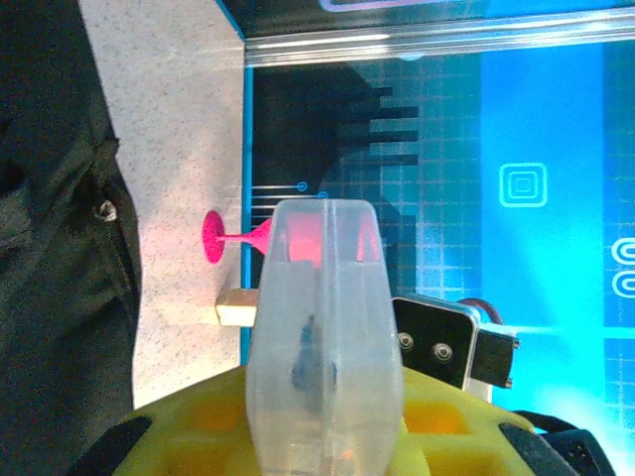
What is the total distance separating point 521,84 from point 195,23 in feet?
1.742

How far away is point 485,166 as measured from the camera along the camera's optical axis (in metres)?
0.662

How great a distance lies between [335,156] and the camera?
0.711 meters

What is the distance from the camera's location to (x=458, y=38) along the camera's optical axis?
0.659 m

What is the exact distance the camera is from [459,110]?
675 mm

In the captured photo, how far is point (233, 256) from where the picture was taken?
618mm

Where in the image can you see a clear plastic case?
(322, 328)

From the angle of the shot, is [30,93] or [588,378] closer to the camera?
[30,93]

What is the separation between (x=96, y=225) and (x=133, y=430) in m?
0.215

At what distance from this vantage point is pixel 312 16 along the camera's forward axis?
2.102 feet

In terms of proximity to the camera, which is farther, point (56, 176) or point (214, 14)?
point (214, 14)

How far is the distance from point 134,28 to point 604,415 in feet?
2.714

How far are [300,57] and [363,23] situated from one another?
4.98 inches

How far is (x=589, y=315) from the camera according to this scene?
614mm

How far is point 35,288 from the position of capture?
20.8cm

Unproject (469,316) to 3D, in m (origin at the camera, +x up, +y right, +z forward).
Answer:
(-0.036, 0.069, 0.173)

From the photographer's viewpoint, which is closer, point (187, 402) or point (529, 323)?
point (187, 402)

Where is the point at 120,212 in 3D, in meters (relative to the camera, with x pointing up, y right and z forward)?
(0.016, -0.129, 0.251)
